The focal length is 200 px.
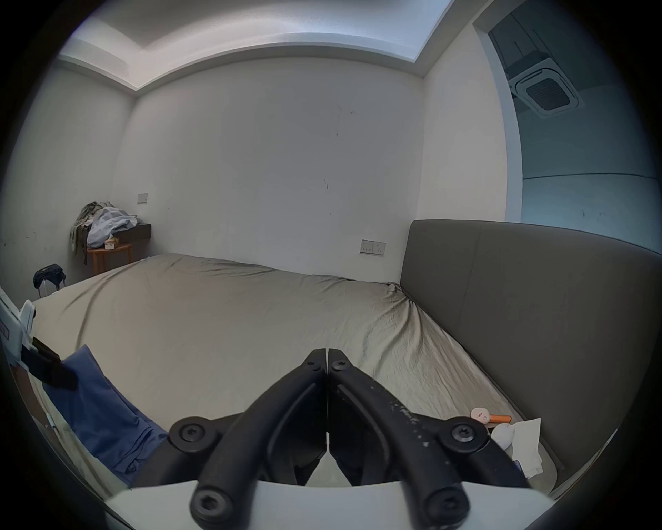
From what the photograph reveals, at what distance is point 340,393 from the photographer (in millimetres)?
73

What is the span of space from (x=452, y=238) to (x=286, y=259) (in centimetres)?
108.0

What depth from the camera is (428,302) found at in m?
0.94

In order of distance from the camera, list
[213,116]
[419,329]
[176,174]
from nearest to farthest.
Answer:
[419,329] → [213,116] → [176,174]

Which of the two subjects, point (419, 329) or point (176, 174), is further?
point (176, 174)

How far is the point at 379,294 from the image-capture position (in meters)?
1.18

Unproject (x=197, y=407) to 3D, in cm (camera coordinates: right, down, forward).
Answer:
(-28.2, 29.9, 27.6)

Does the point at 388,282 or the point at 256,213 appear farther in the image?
the point at 388,282

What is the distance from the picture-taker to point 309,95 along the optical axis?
44.49 inches

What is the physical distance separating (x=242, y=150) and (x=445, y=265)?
1537mm

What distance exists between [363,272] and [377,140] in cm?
98.5

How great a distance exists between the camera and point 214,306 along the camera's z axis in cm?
70.9

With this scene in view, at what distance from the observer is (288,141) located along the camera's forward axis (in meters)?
1.21

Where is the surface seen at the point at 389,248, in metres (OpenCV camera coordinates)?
(0.429, -0.125, 1.389)

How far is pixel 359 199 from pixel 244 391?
1279 millimetres

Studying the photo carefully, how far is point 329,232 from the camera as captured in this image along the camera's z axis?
136.2cm

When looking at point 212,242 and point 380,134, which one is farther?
point 212,242

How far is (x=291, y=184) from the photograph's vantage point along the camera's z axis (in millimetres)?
1286

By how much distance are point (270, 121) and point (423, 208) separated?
1298mm

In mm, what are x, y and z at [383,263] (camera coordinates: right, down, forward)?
(389, -16, 1413)

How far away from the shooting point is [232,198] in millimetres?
1291

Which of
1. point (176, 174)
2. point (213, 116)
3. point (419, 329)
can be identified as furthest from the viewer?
point (176, 174)

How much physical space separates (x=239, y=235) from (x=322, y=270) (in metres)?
0.68
